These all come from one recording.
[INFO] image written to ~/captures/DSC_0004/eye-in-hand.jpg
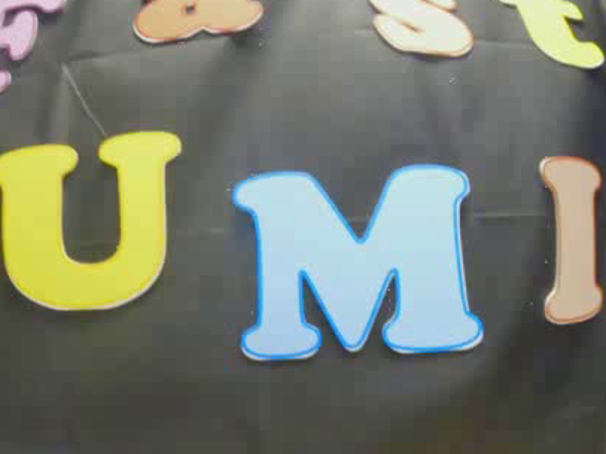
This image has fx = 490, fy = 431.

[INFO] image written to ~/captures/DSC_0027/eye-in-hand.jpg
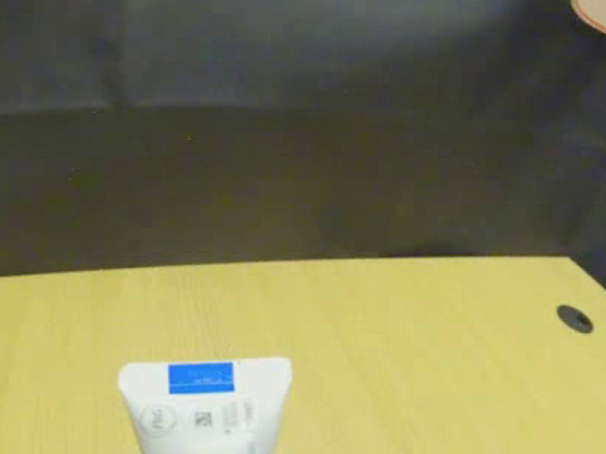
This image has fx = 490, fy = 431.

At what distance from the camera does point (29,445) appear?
24.3 cm or so.
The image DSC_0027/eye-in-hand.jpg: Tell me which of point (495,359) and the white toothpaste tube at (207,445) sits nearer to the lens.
The white toothpaste tube at (207,445), I think.
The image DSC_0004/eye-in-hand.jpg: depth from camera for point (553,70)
92.9 cm.
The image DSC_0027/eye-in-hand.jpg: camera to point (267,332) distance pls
41.3 cm or so.
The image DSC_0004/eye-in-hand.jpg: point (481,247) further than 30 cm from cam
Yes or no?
Yes.
